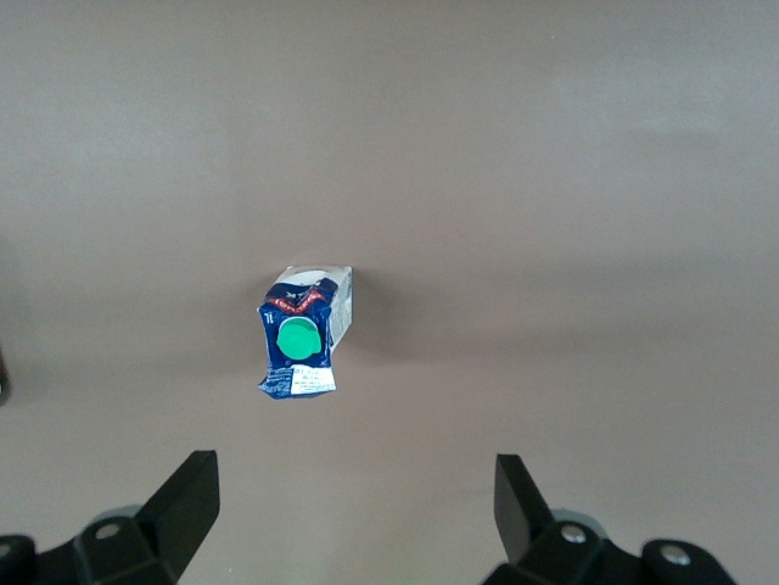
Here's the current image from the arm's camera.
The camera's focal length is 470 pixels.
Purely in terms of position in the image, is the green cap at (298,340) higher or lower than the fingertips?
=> The green cap at (298,340) is higher in the image.
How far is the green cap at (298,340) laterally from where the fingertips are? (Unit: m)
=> 0.061 metres to the left, more or less.
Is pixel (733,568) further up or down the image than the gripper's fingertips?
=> Pixel (733,568) is further down in the image.
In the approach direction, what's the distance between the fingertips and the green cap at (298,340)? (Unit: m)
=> About 0.210 metres, forward only.
